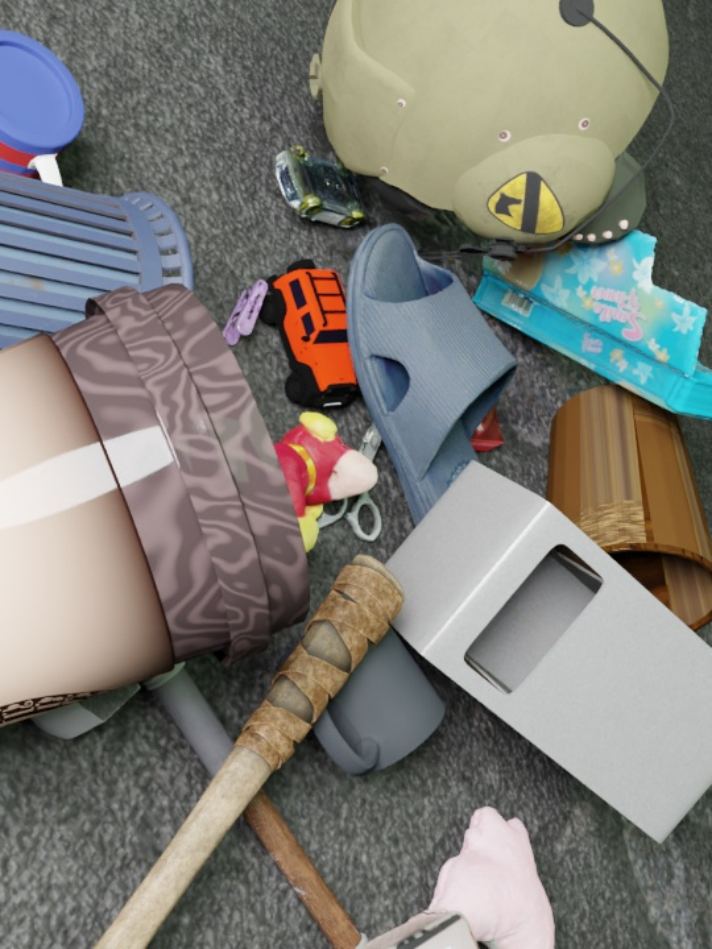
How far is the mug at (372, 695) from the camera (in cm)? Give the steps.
Edges: (326, 753), (423, 672)
Actual span ≈ 7.4 cm
Span in pixels = √((423 - 326)² + (753 - 672)²) = 126 px
Focal length ≈ 1210 px
Distance = focal length · actual span / span in pixels = 1210 · 7.4 / 126 = 71.1 cm
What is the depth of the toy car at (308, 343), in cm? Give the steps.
Edges: (300, 260), (321, 410)
Actual span ≈ 10.4 cm
Span in pixels = √((321 - 300)² + (410 - 260)²) = 151 px
Distance = focal length · actual span / span in pixels = 1210 · 10.4 / 151 = 83.3 cm
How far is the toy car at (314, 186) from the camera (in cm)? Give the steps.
Edges: (274, 170), (365, 211)
Actual span ≈ 7.3 cm
Span in pixels = √((365 - 274)² + (211 - 170)²) = 100 px
Distance = focal length · actual span / span in pixels = 1210 · 7.3 / 100 = 88.3 cm
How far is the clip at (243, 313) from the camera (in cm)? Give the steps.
Edges: (264, 279), (230, 346)
Actual span ≈ 5.0 cm
Span in pixels = √((264 - 230)² + (346 - 279)²) = 75 px
Distance = focal length · actual span / span in pixels = 1210 · 5.0 / 75 = 80.7 cm
